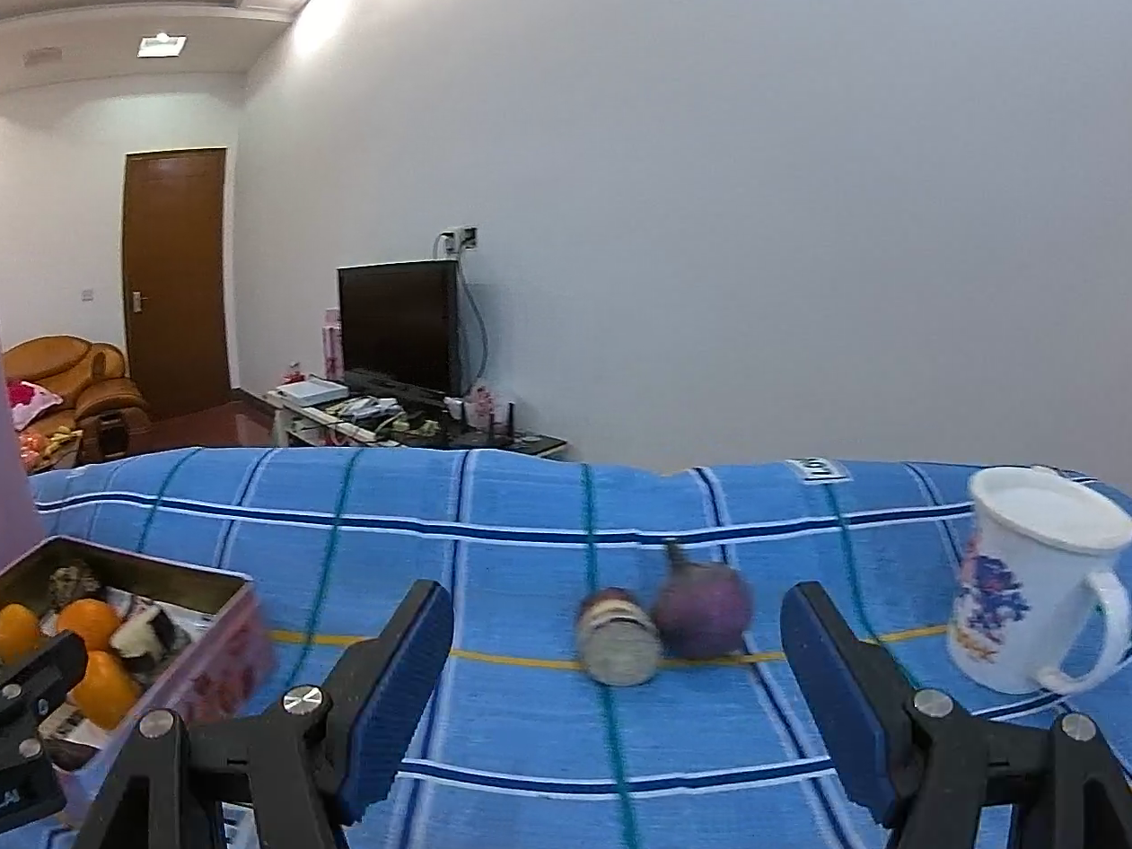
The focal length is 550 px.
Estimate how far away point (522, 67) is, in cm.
145.4
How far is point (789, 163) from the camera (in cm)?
110.0
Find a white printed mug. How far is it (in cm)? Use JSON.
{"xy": [1048, 539], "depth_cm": 18.6}
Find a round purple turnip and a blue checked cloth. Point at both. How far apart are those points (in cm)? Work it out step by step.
Round purple turnip: at (705, 604), depth ≈ 25.2 cm
Blue checked cloth: at (500, 844), depth ≈ 15.4 cm
Difference in the image plane ≈ 10.5 cm
Depth difference = 25.2 - 15.4 = 9.8 cm
Total distance = sqrt(difference in the image plane^2 + depth difference^2) = sqrt(10.5^2 + 9.8^2) = 14.4 cm
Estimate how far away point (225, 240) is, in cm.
331.1
